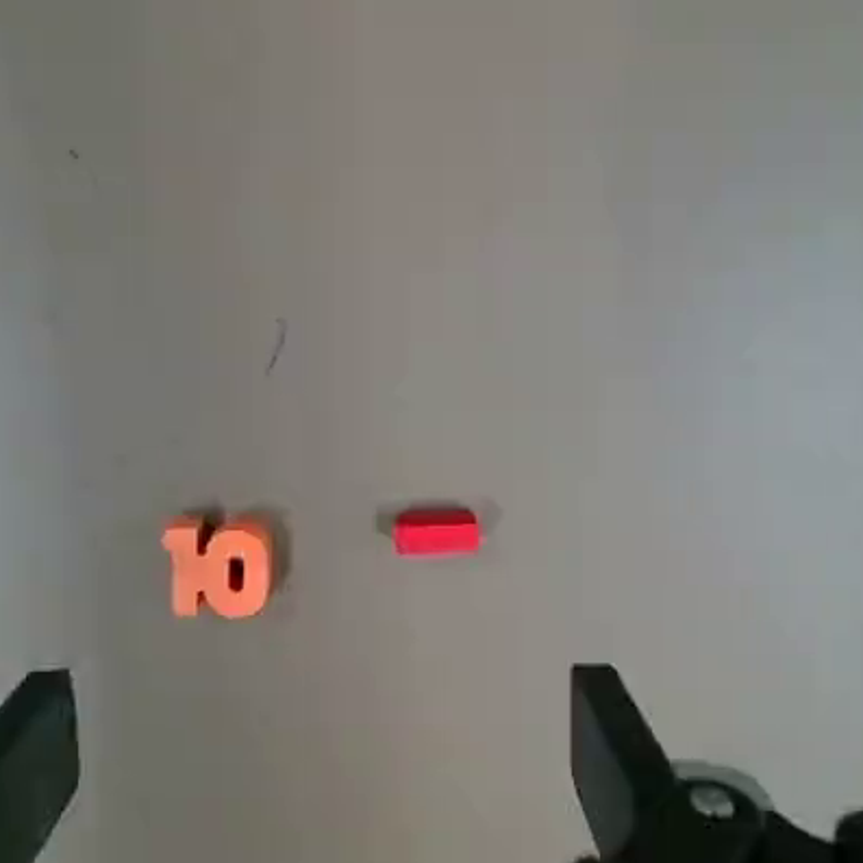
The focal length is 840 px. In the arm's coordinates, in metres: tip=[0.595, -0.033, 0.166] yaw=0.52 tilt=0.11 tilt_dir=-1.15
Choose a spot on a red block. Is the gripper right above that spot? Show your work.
Red block: pixel (429, 529)
Spot straight below the gripper: (359, 424)
Gap right in the image ≈ 0.026 m
Gap up in the image ≈ -0.039 m
Image right, in the arm's axes = (cos(yaw), sin(yaw)) = (cos(0.52), sin(0.52)) = (0.868, 0.497)
Image up, in the arm's axes = (-sin(yaw), cos(yaw)) = (-0.497, 0.868)
Move = gap right × image right + gap up × image up = 0.026 × (0.868, 0.497) + (-0.039) × (-0.497, 0.868) = (0.042, -0.021) m
Target = tip + move = (0.595, -0.033) + (0.042, -0.021) = (0.637, -0.054) m
Length of the move = √(0.042² + (-0.021)²) = 0.047 m
Lined up (within 0.02 m)? 0.047 ≥ 0.02, so no
